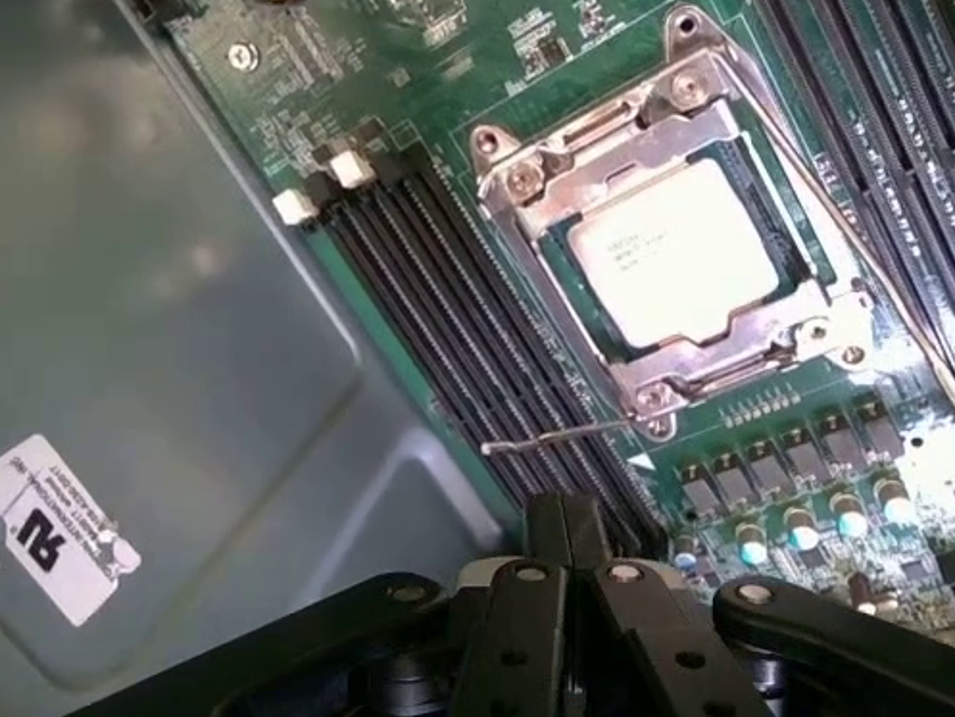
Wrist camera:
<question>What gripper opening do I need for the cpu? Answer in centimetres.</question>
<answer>Roughly 4.2 centimetres.</answer>
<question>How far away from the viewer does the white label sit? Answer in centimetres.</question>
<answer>12.7 centimetres.</answer>
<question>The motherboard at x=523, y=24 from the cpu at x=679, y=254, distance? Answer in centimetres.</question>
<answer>About 6.8 centimetres apart.</answer>
